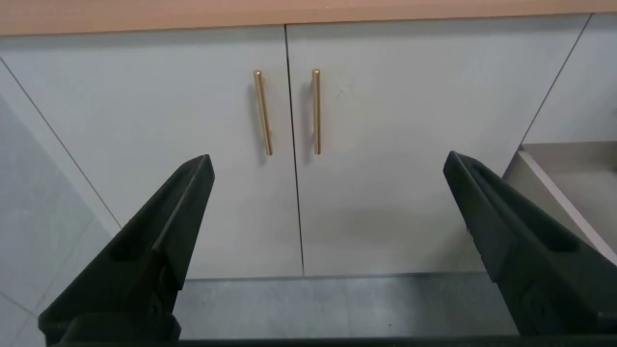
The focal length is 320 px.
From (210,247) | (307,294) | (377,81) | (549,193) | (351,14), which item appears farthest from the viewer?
(307,294)

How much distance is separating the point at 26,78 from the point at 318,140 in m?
0.41

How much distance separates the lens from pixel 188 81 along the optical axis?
0.43m

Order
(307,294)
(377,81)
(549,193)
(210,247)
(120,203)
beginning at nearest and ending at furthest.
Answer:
1. (377,81)
2. (549,193)
3. (120,203)
4. (210,247)
5. (307,294)

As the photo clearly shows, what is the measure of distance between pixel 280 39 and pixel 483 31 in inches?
10.09

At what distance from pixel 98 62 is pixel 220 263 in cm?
49.4

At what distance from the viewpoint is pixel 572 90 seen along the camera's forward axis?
1.513 feet

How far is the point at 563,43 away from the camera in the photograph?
41.1 cm

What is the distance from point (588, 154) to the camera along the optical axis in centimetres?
62.1

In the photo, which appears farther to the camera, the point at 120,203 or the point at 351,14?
the point at 120,203

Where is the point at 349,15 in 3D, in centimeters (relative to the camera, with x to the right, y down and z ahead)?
(5.0, -19.1, 37.3)

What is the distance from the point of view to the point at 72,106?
1.476 ft

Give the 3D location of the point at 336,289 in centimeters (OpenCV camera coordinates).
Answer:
(8.2, 31.1, 87.2)

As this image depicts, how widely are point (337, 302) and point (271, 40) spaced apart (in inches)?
27.23

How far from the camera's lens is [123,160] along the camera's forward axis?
522mm

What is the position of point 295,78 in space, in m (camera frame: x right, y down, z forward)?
(-0.016, -0.134, 0.432)

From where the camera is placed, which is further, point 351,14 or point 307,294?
point 307,294

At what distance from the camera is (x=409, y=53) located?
41.2cm

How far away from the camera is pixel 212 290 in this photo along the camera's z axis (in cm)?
87.0

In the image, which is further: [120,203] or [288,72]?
[120,203]

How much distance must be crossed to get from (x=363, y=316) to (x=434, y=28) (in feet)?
2.29

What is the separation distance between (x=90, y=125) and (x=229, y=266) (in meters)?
0.43

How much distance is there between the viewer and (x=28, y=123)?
1.546ft
